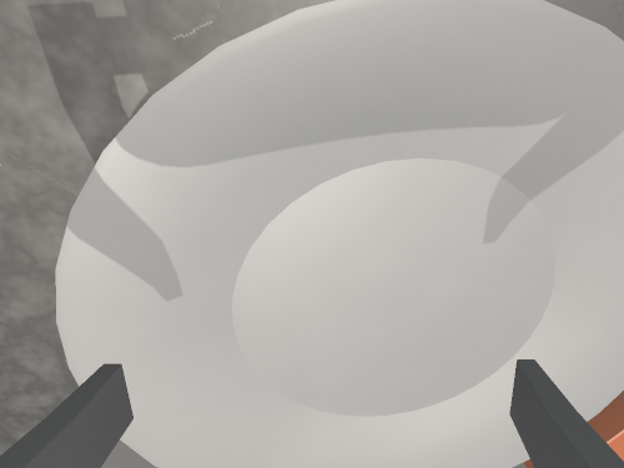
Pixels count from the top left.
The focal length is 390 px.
Q: Range to the plate located at <382, 243>, in centimeters?
A: 14
Q: How far is it from the plate located at <382, 243> over to the spot at <122, 166>, in centimeters?
A: 8
Q: Guess how far the spot at <371, 226> is from the lens. (in centimeters)
A: 13
Q: Which sits further from the lens, the spot at <251, 102> or the spot at <575, 263>?
A: spot at <575, 263>
Q: Which has the lower depth value, the spot at <248, 426> or the spot at <100, 196>?
A: spot at <100, 196>
Q: How far back from the lens is the spot at <122, 166>, in centimeters?
A: 10
Q: Let me know the depth of the spot at <341, 350>. (in centimeters)
A: 16
